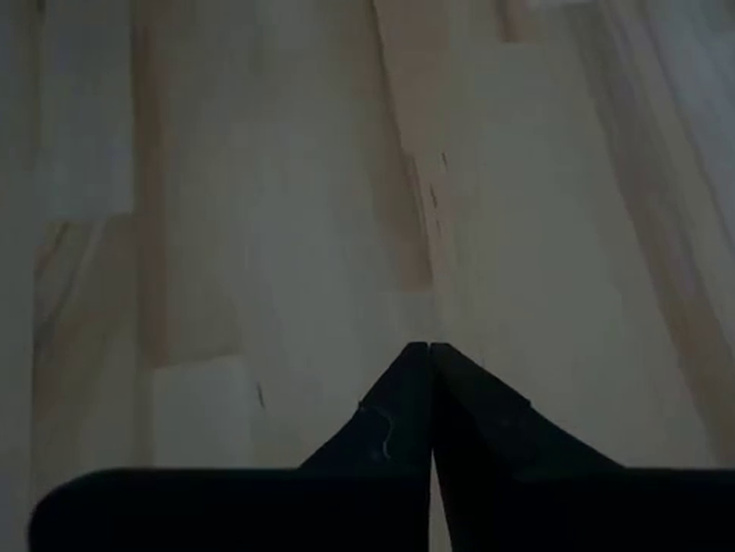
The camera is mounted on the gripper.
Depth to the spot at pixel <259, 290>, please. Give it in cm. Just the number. 24
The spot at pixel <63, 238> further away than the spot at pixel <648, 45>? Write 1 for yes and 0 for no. 0
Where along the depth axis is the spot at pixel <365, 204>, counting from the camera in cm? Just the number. 25
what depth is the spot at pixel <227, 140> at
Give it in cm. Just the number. 26
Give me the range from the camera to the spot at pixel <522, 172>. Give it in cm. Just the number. 26
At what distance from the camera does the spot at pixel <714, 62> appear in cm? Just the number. 29
